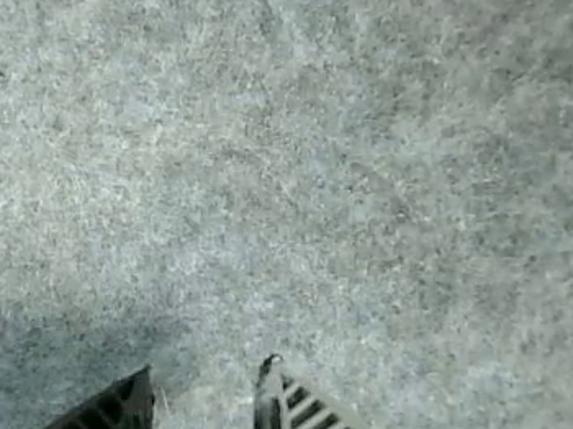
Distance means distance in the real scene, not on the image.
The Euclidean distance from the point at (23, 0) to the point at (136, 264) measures 2.5 inches.
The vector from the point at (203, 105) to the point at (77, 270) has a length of 1.7 inches.
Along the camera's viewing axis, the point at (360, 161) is 5.9 inches out.
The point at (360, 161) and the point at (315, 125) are 0.5 inches apart.
